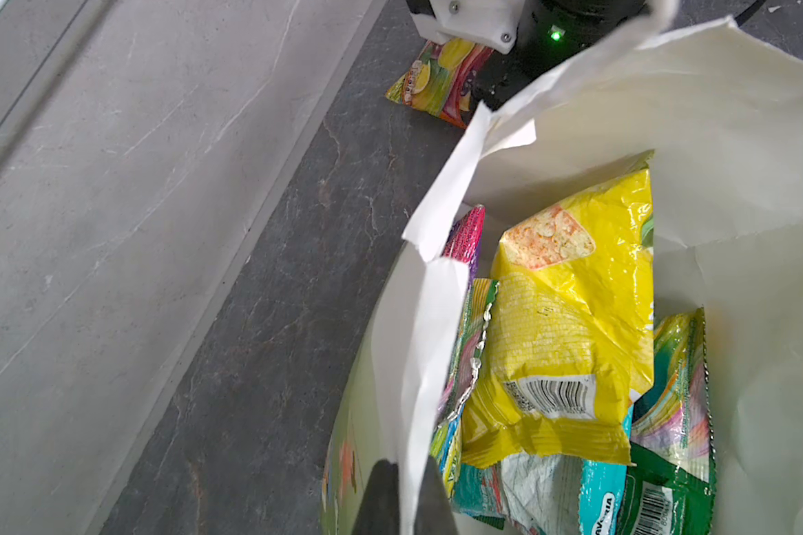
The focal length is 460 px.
To pick up the yellow packet located at (569,357), how wide is it across? A rough figure will do. Tell me briefly.
Answer:
The yellow packet located at (569,357) is roughly 0.06 meters across.
Can you tell me which is farther away, the yellow packet located at (569,357) or the green packet located at (665,518)? Answer in a sentence.
Answer:
When the yellow packet located at (569,357) and the green packet located at (665,518) are compared by camera distance, the farther is the green packet.
